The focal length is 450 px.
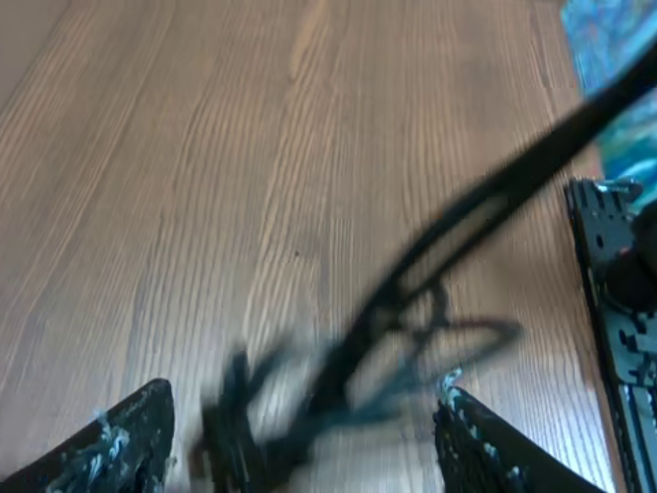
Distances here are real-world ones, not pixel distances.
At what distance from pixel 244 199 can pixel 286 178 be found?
6.0 centimetres

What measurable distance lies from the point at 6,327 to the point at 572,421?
572mm

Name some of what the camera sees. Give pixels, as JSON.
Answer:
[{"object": "blurred cables", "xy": [338, 370]}]

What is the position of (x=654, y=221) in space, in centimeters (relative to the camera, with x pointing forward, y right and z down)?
(37.0, 26.7, -2.1)

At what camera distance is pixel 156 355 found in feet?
1.434

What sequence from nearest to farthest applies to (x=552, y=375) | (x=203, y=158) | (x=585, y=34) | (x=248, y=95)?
(x=552, y=375)
(x=203, y=158)
(x=248, y=95)
(x=585, y=34)

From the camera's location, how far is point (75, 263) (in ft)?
1.574

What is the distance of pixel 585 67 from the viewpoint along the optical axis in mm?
889

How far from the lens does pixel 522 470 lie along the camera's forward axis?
0.200 ft

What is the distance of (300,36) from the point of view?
690 millimetres

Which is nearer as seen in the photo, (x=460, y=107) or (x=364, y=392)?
(x=364, y=392)

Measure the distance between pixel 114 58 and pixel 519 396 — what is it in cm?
69.0

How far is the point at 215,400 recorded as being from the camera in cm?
42.0

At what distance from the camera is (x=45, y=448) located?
0.390 meters

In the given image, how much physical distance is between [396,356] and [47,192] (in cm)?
45.1

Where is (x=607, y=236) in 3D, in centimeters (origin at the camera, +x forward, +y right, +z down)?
(50.7, 31.2, -1.2)

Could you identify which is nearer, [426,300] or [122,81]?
[426,300]

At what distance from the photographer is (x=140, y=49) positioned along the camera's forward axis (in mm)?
656
